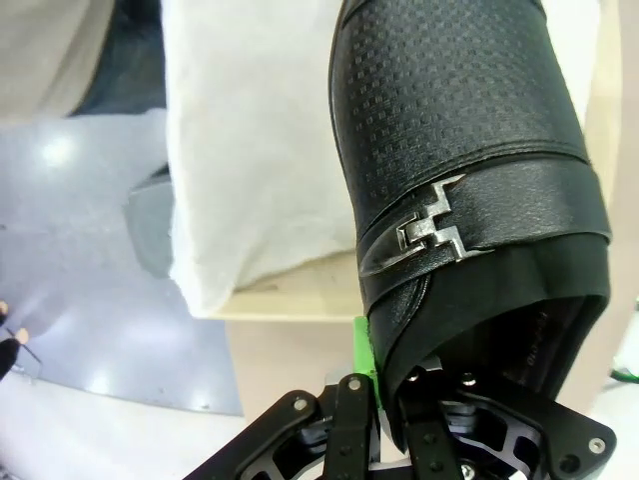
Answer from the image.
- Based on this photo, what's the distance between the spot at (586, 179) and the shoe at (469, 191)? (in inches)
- about 1.6 inches
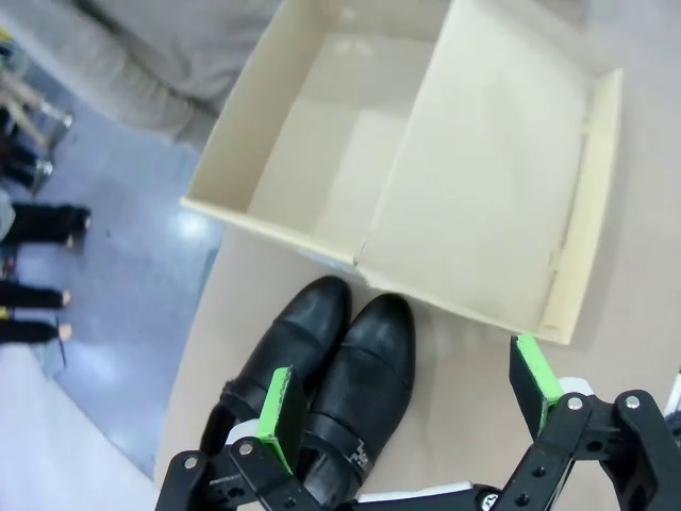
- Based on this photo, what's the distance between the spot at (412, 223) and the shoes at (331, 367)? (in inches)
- about 6.7 inches
